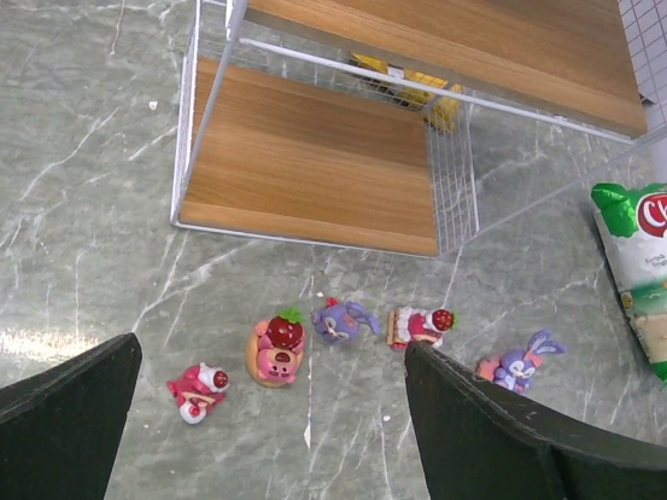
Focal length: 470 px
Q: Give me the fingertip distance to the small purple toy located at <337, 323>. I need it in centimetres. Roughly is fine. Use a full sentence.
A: From the end effector fingertips to the small purple toy located at <337, 323> it is 29 centimetres.
